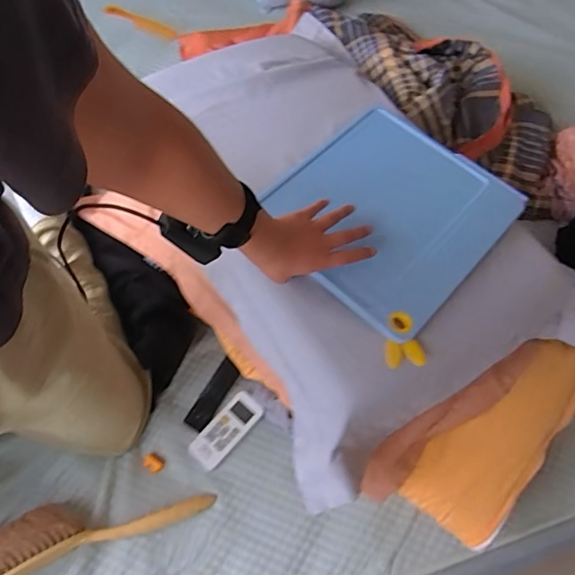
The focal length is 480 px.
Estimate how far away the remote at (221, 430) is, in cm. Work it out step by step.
Edge pixels: (254, 398), (196, 461)
Real span ≈ 13.8 cm
Apparent span = √((254 - 196)² + (461 - 398)²) = 86 px
Distance from the camera = focal length × real span / apparent span = 480 × 13.8 / 86 = 77.0 cm
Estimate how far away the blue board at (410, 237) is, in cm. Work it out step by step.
Edge pixels: (311, 156), (460, 286)
Real span ≈ 26.1 cm
Apparent span = √((460 - 311)² + (286 - 156)²) = 198 px
Distance from the camera = focal length × real span / apparent span = 480 × 26.1 / 198 = 63.3 cm
